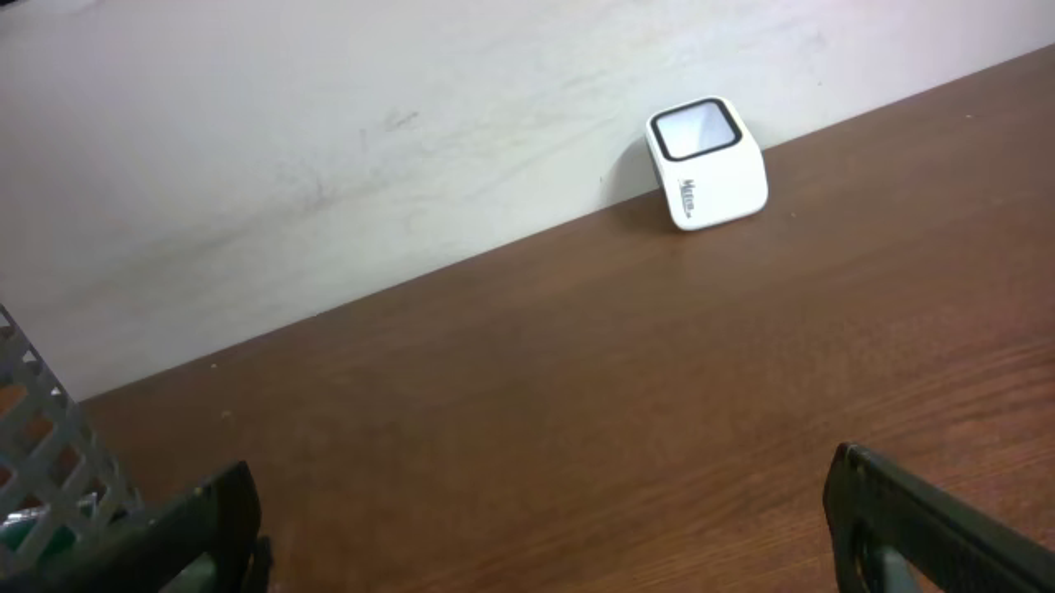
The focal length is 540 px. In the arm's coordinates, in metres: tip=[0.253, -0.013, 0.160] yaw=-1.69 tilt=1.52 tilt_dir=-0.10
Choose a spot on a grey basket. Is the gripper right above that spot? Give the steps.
Grey basket: pixel (68, 493)
Where the gripper would land: below the picture
Error right in the picture ≈ -0.258 m
Error up in the picture ≈ 0.112 m
Picture right, in the arm's axes = (cos(yaw), sin(yaw)) = (cos(-1.69), sin(-1.69)) = (-0.119, -0.993)
Picture up, in the arm's axes = (-sin(yaw), cos(yaw)) = (0.993, -0.119)
Move = error right * picture right + error up * picture up = -0.258 * (-0.119, -0.993) + 0.112 * (0.993, -0.119) = (0.142, 0.243) m
New position = tip + move = (0.253, -0.013) + (0.142, 0.243) = (0.395, 0.230) m
Distance to move = sqrt(0.142^2 + 0.243^2) = 0.281 m
Lined up (within 0.02 m)? 0.281 >= 0.02, so no
